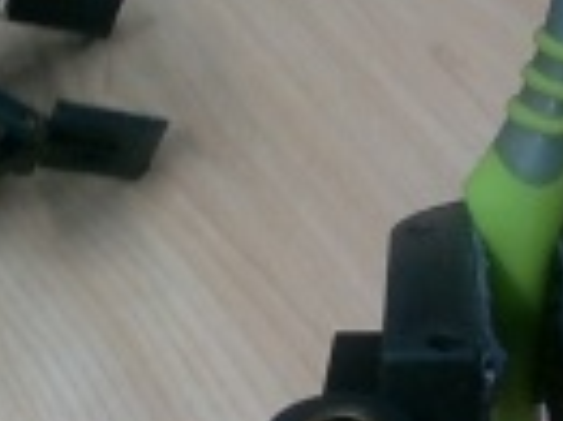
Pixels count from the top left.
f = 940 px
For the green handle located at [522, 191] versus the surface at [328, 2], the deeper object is the surface at [328, 2].
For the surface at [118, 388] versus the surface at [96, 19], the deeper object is the surface at [96, 19].
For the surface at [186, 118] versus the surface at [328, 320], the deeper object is the surface at [186, 118].
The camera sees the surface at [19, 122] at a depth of 300mm.
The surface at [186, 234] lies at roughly 324mm from the camera.
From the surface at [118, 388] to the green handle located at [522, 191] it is 222mm.
